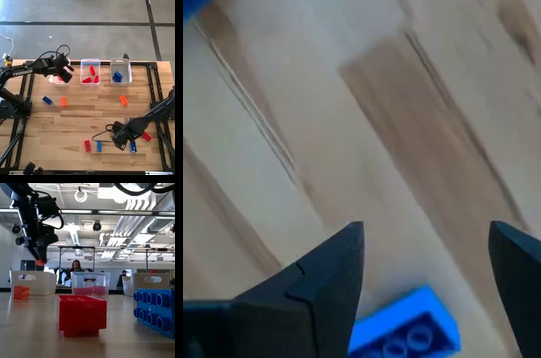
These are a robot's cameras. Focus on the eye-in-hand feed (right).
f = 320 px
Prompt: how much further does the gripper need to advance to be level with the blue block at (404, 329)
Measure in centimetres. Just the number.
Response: 4.1

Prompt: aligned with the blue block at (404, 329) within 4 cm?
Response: no

